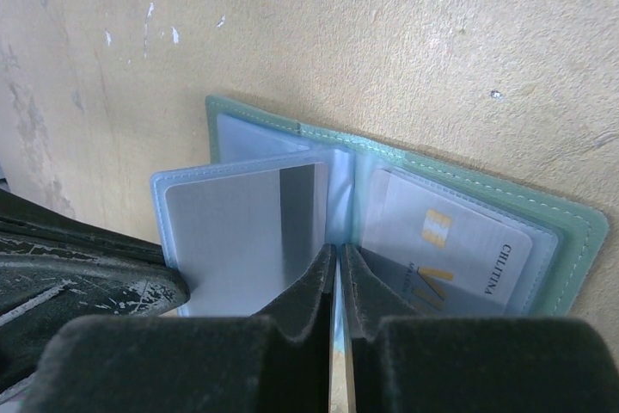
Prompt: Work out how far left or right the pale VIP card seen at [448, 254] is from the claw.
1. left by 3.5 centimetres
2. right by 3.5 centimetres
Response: 2

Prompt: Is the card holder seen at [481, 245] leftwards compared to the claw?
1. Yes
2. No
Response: 2

